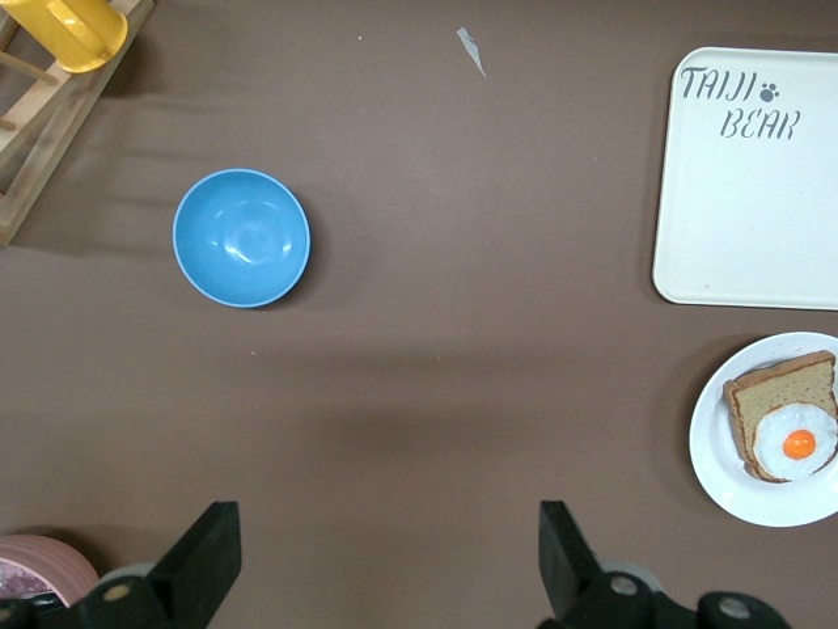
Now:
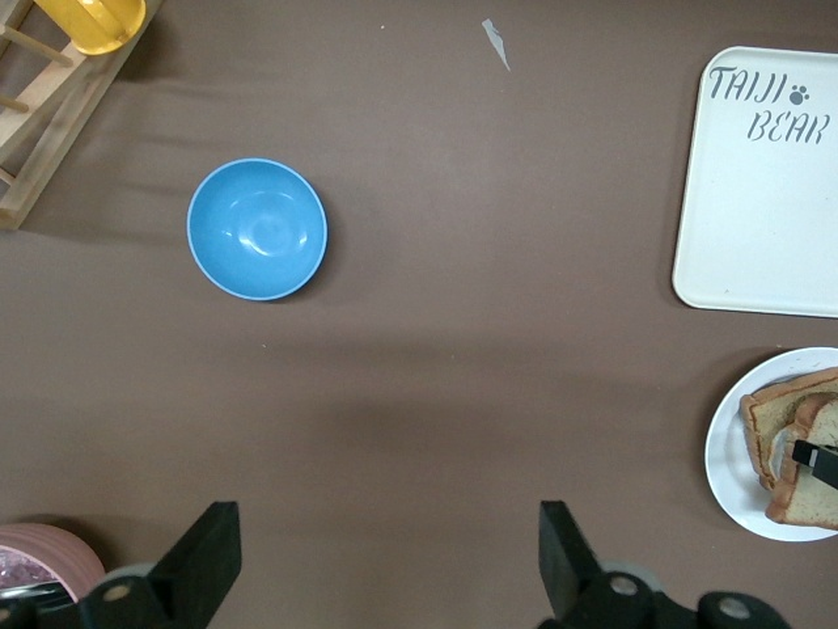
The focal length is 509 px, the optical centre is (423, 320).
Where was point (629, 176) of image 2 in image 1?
[606, 175]
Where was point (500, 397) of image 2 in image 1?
[487, 397]
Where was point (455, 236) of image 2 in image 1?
[437, 239]
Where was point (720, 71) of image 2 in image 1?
[691, 71]
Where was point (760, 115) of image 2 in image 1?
[731, 113]
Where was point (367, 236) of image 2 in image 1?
[350, 242]
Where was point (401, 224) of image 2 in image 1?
[384, 229]
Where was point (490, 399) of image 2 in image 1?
[477, 399]
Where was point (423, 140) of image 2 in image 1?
[403, 147]
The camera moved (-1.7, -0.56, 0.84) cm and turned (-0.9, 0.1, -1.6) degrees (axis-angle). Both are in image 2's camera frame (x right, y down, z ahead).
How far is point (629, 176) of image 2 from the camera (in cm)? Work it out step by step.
In image 1: (606, 175)
Lens distortion: small
With the camera's turn undone = (606, 175) rotated by (0.9, -0.1, 1.6) degrees = (610, 172)
Parallax in x = 610 - 629 = -19 px
Pixels from centre = 610 - 423 = 187 px
Depth = (focal length * move right - pixels from centre * move ahead) / parallax = (509 * (-1.7) - 187 * 0.84) / (-19) = (-865.3 - 157.08) / (-19) = -1022.38 / (-19) = 53.8 cm
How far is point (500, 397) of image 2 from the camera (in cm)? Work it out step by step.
In image 1: (487, 397)
Lens distortion: small
With the camera's turn undone = (487, 397) rotated by (0.9, -0.1, 1.6) degrees = (484, 391)
Parallax in x = 484 - 500 = -16 px
Pixels from centre = 484 - 423 = 61 px
Depth = (focal length * move right - pixels from centre * move ahead) / parallax = (509 * (-1.7) - 61 * 0.84) / (-16) = (-865.3 - 51.24) / (-16) = -916.54 / (-16) = 57.3 cm
